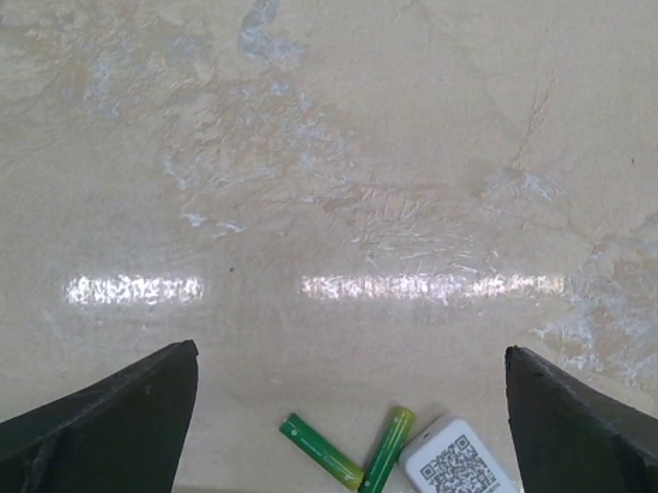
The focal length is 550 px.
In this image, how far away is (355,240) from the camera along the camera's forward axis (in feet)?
0.881

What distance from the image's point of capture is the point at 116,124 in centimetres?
27.0

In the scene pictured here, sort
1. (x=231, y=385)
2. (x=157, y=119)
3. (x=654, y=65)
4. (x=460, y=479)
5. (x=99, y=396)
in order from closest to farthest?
(x=99, y=396) < (x=460, y=479) < (x=231, y=385) < (x=157, y=119) < (x=654, y=65)

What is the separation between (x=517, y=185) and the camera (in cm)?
28.1

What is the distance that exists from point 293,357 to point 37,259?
0.122 metres

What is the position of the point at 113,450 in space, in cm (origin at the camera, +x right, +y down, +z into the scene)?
(-4.0, 3.8, 10.3)

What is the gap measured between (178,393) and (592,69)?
0.918 feet

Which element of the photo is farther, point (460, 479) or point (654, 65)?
point (654, 65)

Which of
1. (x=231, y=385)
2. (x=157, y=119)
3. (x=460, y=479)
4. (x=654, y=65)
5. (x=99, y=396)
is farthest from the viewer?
(x=654, y=65)

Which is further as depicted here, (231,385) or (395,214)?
(395,214)

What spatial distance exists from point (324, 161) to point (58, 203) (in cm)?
12.3

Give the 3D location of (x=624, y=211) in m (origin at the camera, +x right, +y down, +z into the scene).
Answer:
(0.160, -0.019, 0.283)

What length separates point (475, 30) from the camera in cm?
29.6

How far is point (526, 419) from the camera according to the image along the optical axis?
4.77 inches

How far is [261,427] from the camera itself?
249mm

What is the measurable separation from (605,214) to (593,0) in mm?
127

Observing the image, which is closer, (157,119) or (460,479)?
(460,479)

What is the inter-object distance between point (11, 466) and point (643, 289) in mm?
290

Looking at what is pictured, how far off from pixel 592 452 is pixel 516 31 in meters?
0.269

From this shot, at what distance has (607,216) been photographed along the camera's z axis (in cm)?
28.2

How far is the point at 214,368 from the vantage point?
25.2 centimetres

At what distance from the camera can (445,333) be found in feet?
0.864

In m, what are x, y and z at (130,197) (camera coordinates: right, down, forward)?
(-0.091, -0.022, 0.264)
